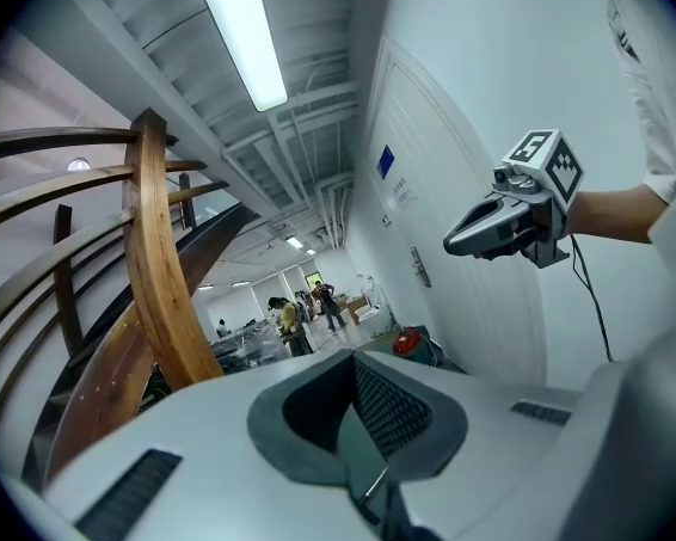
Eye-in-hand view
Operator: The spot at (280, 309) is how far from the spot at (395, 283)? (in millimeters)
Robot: Roughly 2101 millimeters.
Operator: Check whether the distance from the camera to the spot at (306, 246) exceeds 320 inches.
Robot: No.
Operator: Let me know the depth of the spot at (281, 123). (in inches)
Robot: The spot at (281, 123) sits about 40.7 inches away.
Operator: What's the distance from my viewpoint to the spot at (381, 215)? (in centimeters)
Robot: 173.7 centimeters.
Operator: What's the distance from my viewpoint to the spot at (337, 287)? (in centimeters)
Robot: It's 484.8 centimeters away.
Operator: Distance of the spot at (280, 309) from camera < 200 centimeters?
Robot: No.
